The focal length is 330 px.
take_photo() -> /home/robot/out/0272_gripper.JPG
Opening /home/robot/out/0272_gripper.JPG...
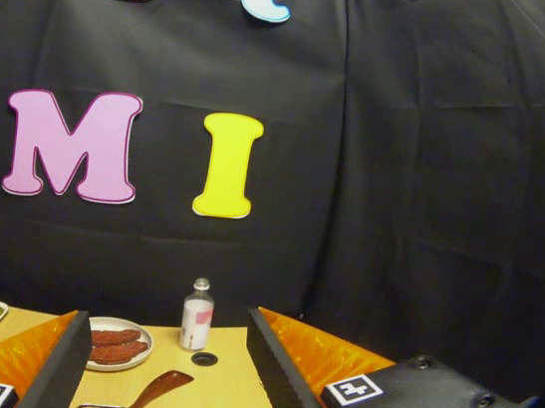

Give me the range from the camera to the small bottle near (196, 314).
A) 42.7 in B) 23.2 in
B
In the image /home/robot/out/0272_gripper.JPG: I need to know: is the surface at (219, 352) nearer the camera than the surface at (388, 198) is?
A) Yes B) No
A
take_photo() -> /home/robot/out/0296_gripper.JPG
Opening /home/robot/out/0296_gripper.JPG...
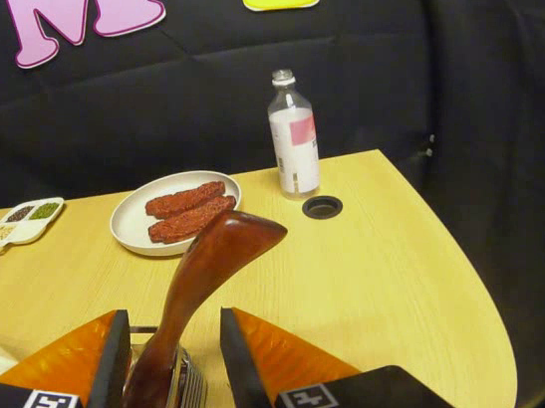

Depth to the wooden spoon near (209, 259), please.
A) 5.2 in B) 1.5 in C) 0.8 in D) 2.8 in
A
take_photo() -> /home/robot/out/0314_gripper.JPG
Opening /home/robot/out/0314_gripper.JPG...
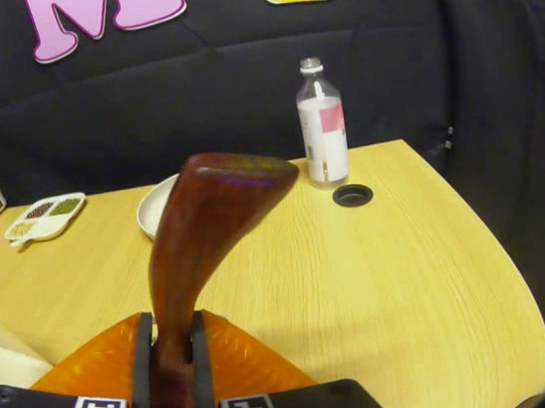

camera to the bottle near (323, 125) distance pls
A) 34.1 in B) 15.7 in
B
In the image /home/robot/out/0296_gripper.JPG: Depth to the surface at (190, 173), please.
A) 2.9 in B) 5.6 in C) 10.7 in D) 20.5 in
D
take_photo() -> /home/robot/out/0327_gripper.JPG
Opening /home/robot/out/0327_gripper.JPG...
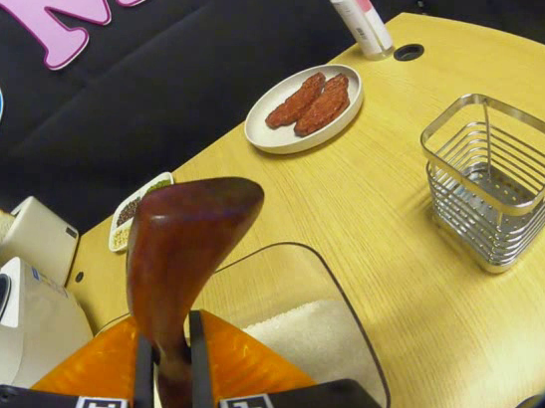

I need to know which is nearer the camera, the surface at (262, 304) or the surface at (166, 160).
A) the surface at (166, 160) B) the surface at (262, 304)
B
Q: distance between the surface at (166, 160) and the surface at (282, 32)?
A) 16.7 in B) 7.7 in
A
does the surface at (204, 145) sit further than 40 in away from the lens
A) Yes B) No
B
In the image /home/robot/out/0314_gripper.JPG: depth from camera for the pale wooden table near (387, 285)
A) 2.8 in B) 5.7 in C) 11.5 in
C
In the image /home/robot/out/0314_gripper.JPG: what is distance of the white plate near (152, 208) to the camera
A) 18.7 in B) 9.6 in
A
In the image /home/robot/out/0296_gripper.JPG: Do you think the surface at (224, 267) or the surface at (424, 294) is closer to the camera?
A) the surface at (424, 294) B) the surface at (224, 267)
B
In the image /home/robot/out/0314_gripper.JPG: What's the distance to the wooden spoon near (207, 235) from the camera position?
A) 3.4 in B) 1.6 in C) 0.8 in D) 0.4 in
A
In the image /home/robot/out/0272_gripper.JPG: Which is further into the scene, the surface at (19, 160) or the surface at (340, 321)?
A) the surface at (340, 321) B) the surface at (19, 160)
A
